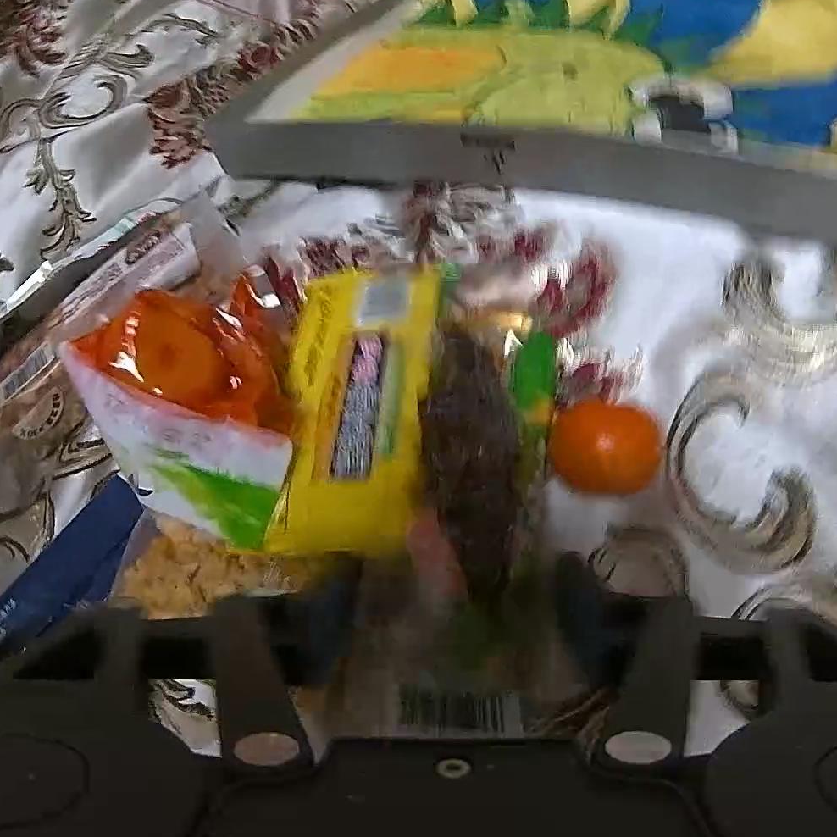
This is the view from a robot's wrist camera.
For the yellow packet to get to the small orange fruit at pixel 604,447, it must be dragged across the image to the right.
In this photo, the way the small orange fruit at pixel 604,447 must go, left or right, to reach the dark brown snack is left.
